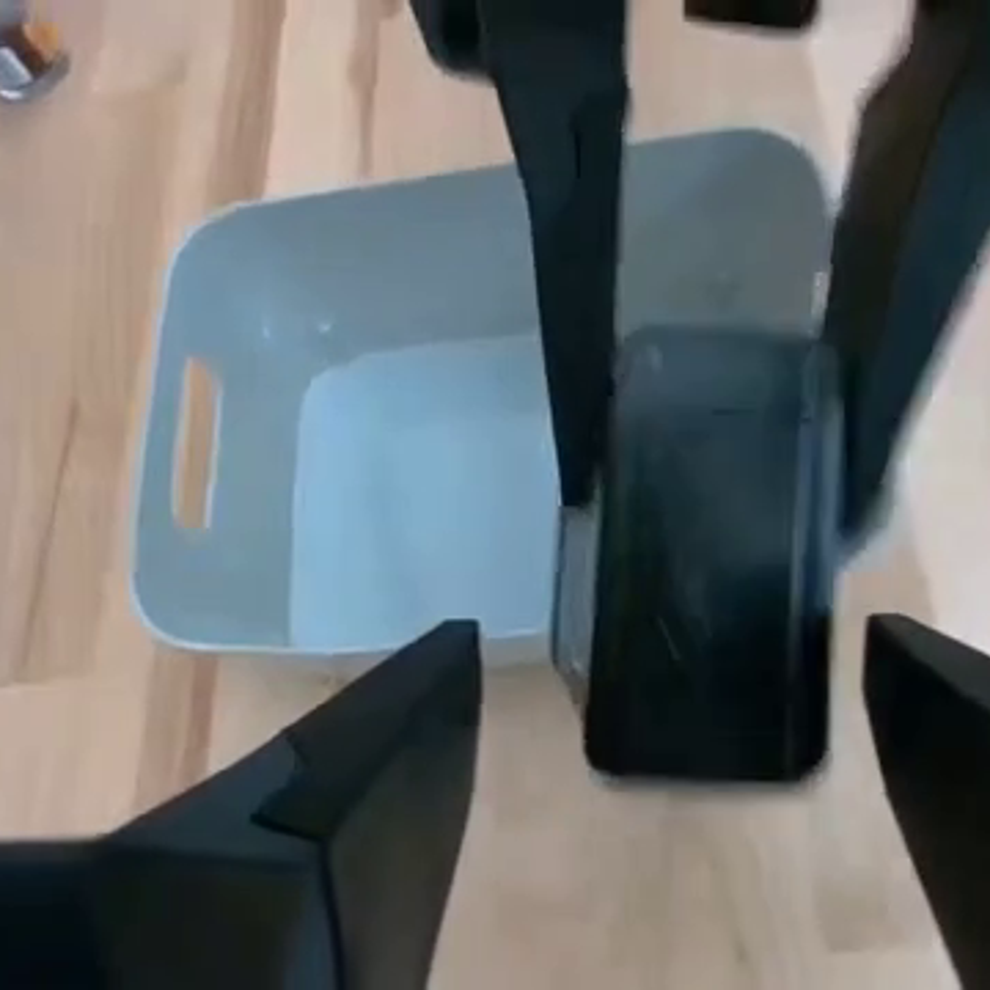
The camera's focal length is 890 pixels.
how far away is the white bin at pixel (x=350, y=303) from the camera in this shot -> Roughly 31.3cm
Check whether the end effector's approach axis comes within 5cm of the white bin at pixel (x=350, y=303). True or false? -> False
